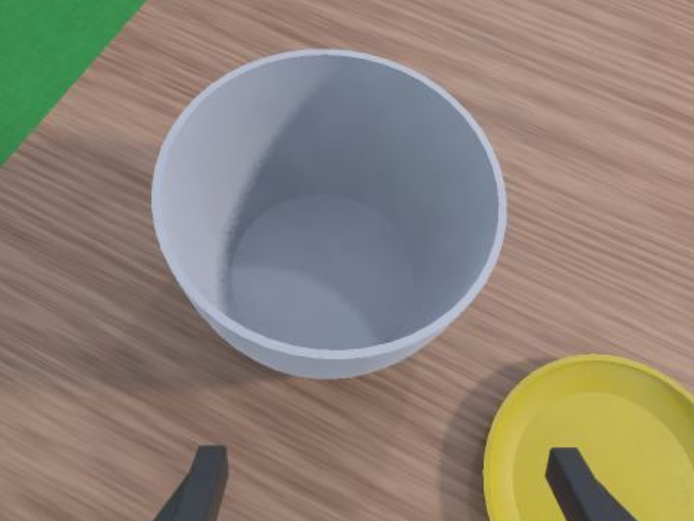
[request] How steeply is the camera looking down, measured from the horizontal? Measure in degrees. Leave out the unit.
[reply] 65
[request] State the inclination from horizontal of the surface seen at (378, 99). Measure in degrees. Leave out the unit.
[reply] 88
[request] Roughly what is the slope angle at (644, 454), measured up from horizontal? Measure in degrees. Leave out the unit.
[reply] 0
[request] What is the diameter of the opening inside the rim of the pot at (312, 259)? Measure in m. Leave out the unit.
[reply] 0.152
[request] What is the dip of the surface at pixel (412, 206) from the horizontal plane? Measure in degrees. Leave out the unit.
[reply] 71
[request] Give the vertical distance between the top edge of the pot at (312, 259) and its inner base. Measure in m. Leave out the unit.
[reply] 0.102
